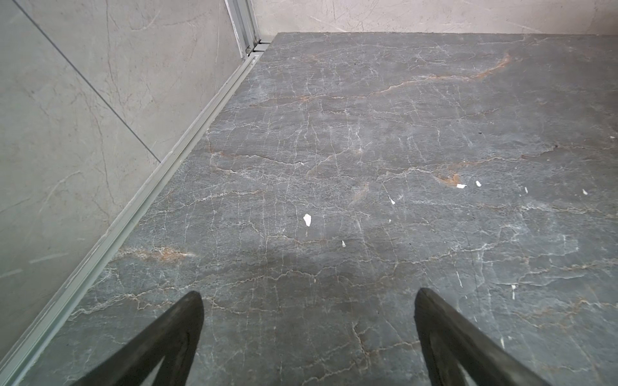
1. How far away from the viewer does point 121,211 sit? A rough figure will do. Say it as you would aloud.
Twenty-six centimetres
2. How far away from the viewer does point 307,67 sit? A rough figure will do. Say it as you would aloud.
Thirty-one centimetres
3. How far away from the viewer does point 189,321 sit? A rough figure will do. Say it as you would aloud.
Eight centimetres
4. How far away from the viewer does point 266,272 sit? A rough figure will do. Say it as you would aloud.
Sixteen centimetres
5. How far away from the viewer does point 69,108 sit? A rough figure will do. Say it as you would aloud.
Twenty centimetres
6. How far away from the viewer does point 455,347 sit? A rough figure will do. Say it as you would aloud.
Seven centimetres
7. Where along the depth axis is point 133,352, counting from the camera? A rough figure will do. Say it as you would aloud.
Six centimetres
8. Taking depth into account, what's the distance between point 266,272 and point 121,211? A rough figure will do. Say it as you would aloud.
Twenty-three centimetres
